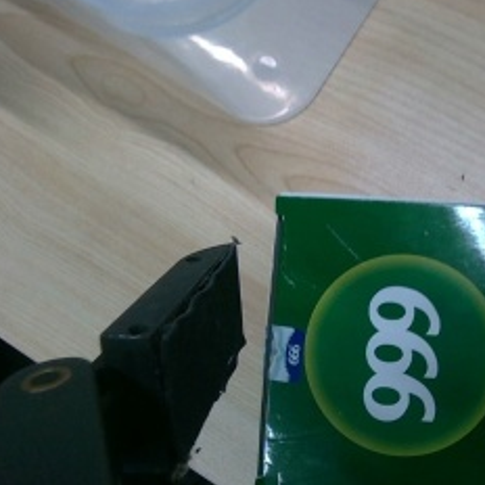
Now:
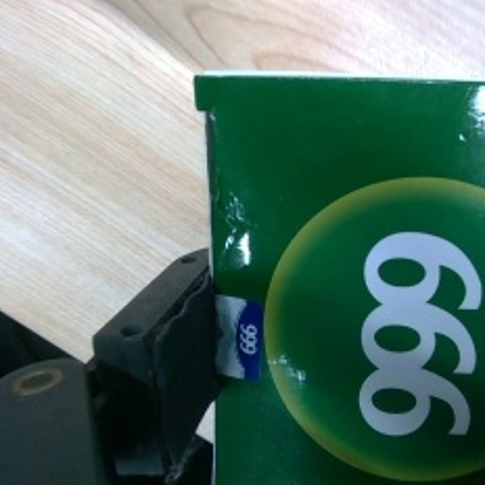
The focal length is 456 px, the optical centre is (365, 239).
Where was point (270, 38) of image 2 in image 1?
[296, 165]
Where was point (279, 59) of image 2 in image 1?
[303, 180]
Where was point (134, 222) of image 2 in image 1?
hidden
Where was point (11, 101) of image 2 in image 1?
[100, 217]
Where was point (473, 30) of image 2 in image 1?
[445, 154]
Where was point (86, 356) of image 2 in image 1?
hidden
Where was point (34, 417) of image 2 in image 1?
on the gripper
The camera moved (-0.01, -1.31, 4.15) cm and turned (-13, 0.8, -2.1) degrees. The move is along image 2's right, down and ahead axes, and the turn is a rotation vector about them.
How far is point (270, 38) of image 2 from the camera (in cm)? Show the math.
In image 1: (296, 165)
Lens distortion: small
Without the rotation = (296, 165) rotated by (13, -0.8, 2.1) degrees = (290, 50)
Parallax in x = 290 − 270 = 20 px
Pixels from centre = 290 − 365 = -75 px
Depth = (focal length × move right − pixels from centre × move ahead) / parallax = (456 × (-0.01) − (-75) × 4.15) / 20 = (-4.56 − (-311.25)) / 20 = 306.69 / 20 = 15.3 cm
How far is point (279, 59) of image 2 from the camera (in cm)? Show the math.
In image 1: (303, 180)
Lens distortion: small
Without the rotation = (303, 180) rotated by (13, -0.8, 2.1) degrees = (297, 67)
Parallax in x = 297 − 279 = 18 px
Pixels from centre = 297 − 365 = -68 px
Depth = (focal length × move right − pixels from centre × move ahead) / parallax = (456 × (-0.01) − (-68) × 4.15) / 18 = (-4.56 − (-282.2)) / 18 = 277.64 / 18 = 15.4 cm
